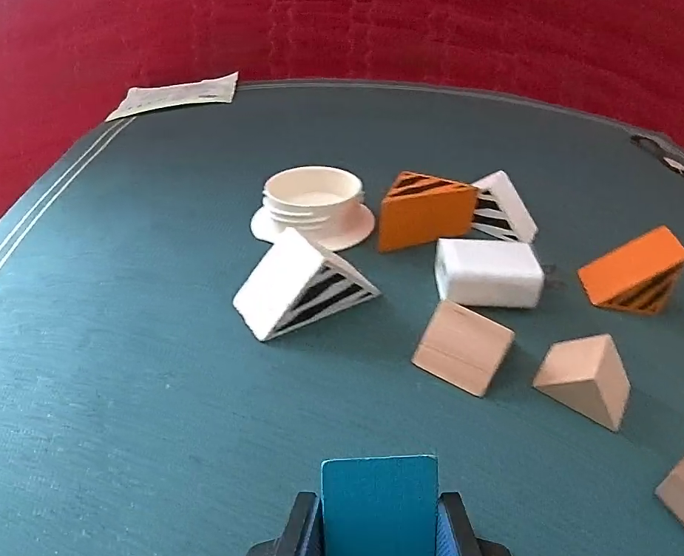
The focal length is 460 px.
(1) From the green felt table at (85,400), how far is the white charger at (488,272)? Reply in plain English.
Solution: roughly 17 cm
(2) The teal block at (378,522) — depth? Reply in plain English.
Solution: I'd say 10 cm.
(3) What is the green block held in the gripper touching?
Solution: The block in the gripper is blue, not green; it's touching the gripper's jaws.
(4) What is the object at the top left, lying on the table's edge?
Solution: It is a strip of pale paper or tape.
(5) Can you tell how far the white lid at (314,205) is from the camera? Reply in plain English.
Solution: About 22 cm.
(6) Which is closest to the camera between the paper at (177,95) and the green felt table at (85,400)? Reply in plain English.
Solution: Going with the green felt table.
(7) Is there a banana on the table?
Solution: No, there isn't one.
